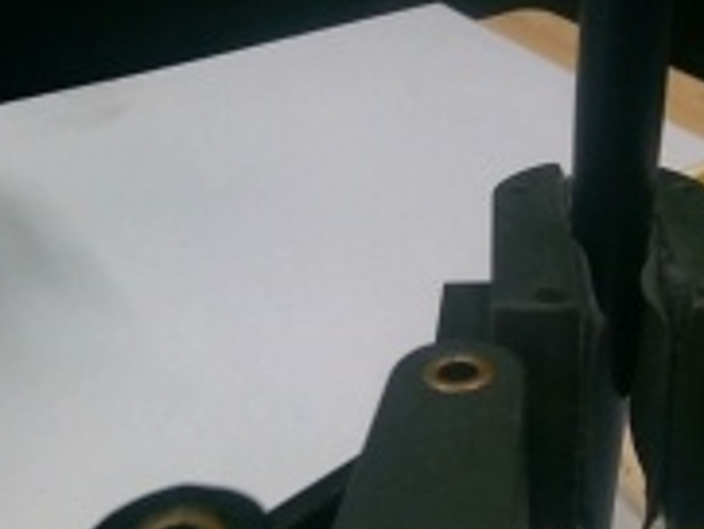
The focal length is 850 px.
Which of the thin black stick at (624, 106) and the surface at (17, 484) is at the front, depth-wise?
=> the thin black stick at (624, 106)
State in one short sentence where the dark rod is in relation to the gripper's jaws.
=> The dark rod is between the gripper's jaws.
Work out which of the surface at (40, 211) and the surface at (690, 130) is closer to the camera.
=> the surface at (40, 211)
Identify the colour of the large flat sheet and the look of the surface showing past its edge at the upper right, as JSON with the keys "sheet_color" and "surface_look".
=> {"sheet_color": "white", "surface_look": "light brown, wood-like"}
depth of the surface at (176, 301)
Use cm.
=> 37.7 cm
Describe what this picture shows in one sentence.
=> A dark gripper with brass-coloured rings at its joints holds a dark rod upright in front of a large, blank white sheet.
